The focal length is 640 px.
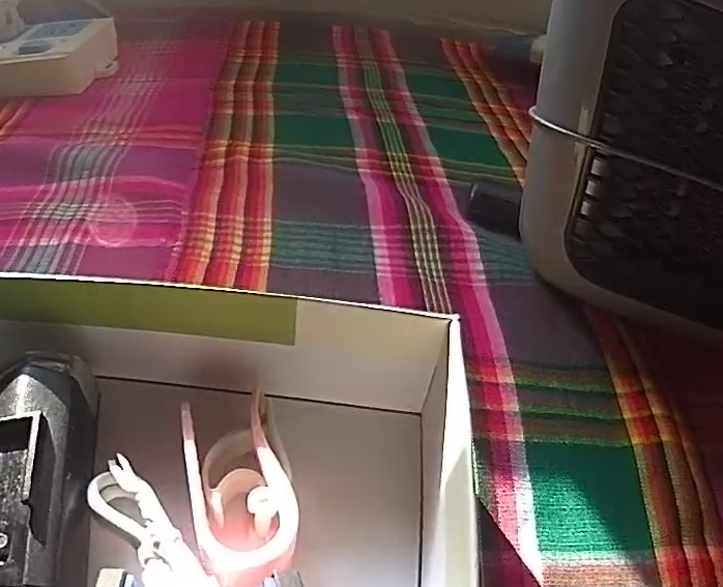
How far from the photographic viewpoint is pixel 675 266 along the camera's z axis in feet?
0.639

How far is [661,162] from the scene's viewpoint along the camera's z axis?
7.04 inches

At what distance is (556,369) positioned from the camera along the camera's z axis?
19.6cm

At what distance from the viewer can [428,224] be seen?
0.243 metres

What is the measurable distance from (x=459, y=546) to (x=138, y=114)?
0.269 meters

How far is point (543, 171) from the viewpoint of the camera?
20.5cm

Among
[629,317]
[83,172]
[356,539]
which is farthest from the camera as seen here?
[83,172]

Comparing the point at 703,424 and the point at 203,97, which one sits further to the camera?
the point at 203,97

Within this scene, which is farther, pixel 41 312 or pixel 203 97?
pixel 203 97

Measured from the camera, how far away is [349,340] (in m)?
0.154

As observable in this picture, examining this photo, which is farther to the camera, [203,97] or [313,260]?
[203,97]

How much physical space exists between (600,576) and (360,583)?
6.4cm

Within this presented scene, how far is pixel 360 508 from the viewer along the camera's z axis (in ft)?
0.479

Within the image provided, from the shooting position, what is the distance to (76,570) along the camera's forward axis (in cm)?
11.1

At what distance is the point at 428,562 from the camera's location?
132mm

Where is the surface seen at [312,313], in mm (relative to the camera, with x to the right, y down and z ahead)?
(-12, 5, 149)

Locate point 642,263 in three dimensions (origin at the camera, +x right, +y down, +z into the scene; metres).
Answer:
(0.094, -0.014, 0.197)

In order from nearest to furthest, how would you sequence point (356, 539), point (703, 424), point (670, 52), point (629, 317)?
point (356, 539) < point (670, 52) < point (703, 424) < point (629, 317)

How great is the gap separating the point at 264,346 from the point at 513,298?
101 millimetres

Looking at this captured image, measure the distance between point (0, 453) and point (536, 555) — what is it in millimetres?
130

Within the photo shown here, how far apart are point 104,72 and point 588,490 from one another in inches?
13.10

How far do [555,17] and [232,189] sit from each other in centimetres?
14.1

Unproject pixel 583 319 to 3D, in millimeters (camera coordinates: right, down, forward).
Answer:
(79, 6, 217)
